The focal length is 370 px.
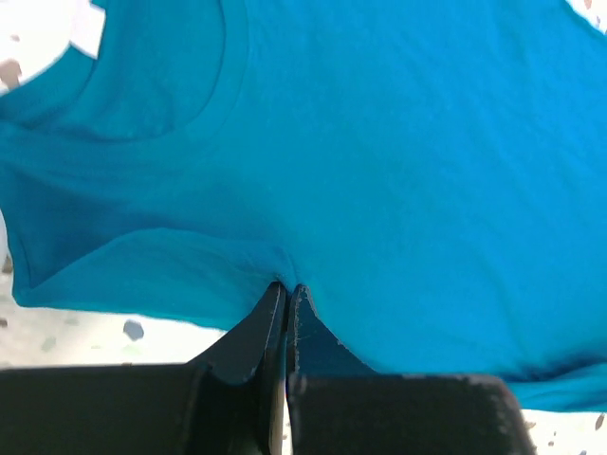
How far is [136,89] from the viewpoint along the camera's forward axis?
236mm

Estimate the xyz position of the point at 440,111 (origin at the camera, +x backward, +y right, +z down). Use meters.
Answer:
(-0.315, 0.112, -0.102)

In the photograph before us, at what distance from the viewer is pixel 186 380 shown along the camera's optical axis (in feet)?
0.11

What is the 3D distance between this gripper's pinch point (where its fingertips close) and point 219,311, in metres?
0.13

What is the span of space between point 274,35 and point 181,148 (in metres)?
0.10

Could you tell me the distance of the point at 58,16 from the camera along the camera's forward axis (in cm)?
22.1

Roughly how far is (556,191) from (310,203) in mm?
261

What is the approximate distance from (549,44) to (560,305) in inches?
10.35

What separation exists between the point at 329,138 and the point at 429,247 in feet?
0.43

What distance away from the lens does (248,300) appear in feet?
0.84

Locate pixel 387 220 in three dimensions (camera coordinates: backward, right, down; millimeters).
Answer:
(-312, 65, -9)

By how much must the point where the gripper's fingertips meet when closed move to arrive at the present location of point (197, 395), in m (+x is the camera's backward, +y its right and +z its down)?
(0.112, -0.003, -0.008)

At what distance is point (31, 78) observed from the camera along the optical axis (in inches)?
8.41

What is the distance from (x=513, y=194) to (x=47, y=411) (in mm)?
391

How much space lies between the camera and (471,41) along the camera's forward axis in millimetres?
315

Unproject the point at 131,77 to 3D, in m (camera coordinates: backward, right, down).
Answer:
(-0.234, -0.114, -0.098)

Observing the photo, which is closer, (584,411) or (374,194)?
(374,194)

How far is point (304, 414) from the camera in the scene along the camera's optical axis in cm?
3.1

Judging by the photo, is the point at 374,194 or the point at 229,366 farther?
the point at 374,194

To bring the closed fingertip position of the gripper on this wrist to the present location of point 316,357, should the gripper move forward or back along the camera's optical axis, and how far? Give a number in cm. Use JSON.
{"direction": "back", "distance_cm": 7.1}

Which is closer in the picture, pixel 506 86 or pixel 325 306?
pixel 325 306

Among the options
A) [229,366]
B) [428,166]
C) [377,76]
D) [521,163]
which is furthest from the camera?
[521,163]

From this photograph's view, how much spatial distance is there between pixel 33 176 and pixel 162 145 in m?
0.08

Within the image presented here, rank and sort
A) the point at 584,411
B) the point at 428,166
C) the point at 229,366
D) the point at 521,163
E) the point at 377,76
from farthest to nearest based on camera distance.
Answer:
the point at 584,411, the point at 521,163, the point at 428,166, the point at 377,76, the point at 229,366

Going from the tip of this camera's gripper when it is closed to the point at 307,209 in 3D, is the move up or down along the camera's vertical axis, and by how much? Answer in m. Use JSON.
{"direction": "up", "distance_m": 0.041}

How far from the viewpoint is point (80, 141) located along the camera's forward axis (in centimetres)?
22.6

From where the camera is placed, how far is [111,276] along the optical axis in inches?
9.38
